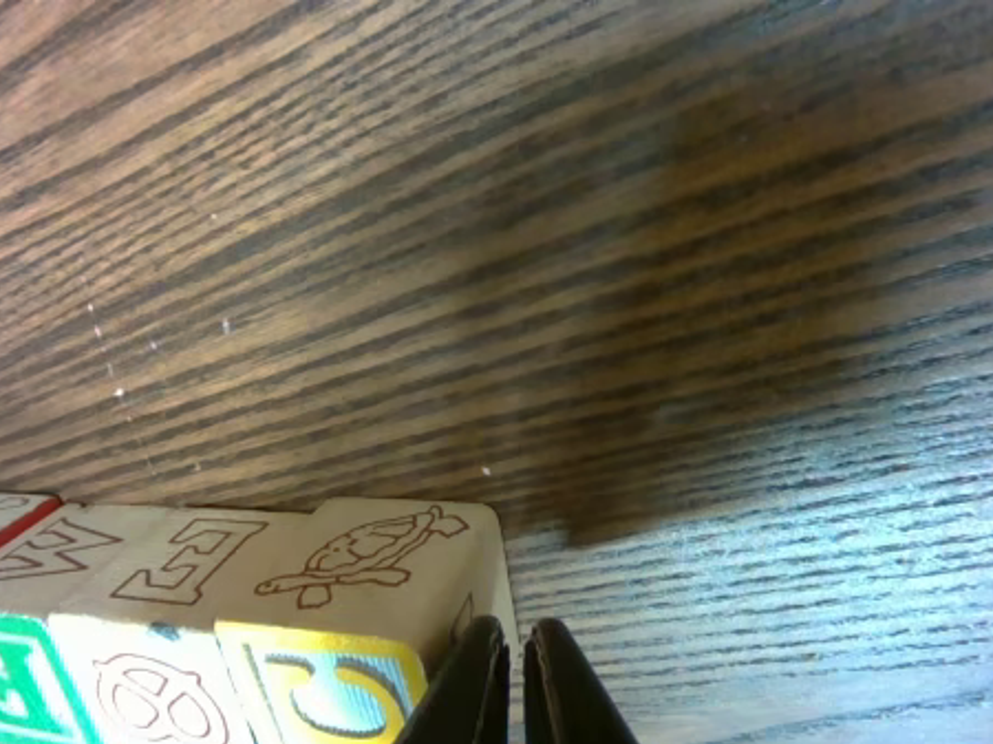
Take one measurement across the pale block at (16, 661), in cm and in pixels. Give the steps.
Physical size: about 3.7 cm
Endpoints: (0, 742), (45, 519)
Apparent size = sqrt((45 - 0)^2 + (742 - 519)^2) = 227 px
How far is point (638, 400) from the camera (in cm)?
9.6
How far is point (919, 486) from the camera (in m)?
0.090
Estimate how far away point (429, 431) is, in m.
0.107
